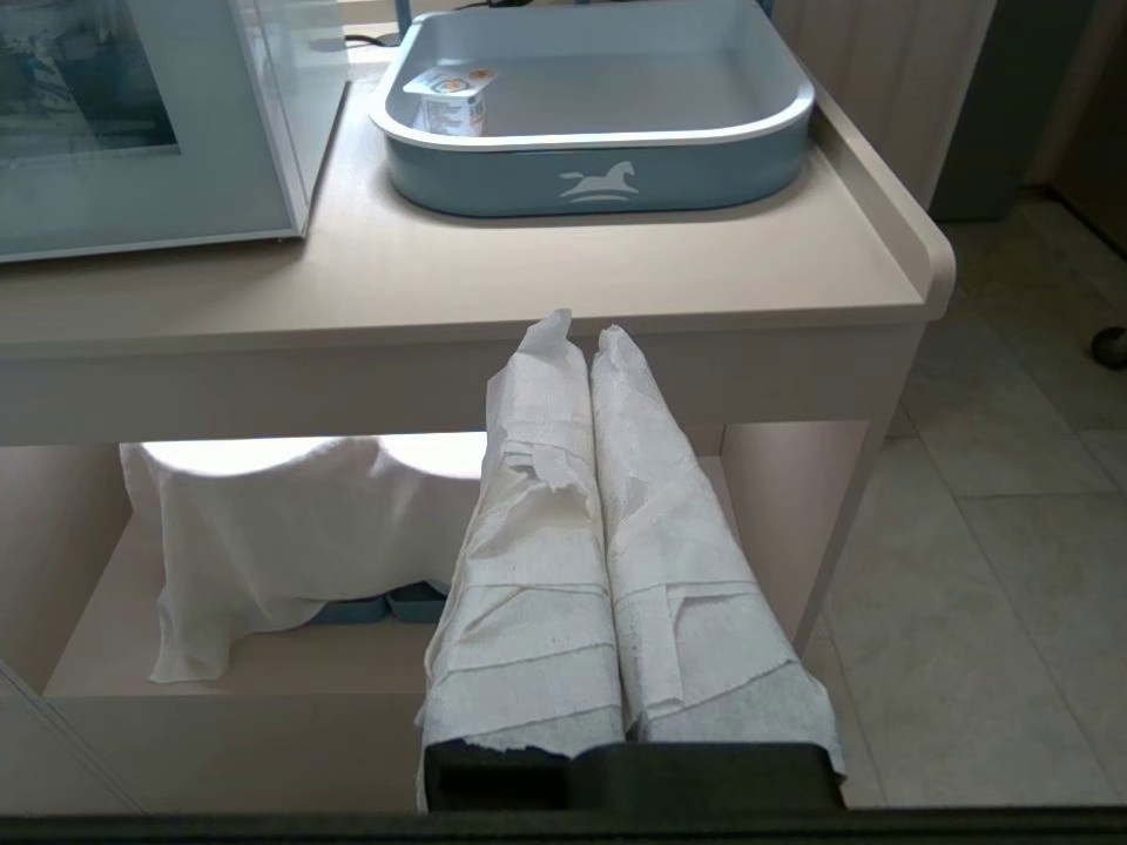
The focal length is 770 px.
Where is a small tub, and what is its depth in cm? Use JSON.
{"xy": [649, 95], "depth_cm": 73.7}
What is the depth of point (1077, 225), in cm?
207.2
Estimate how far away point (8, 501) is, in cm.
82.5
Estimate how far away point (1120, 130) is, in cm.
199.6
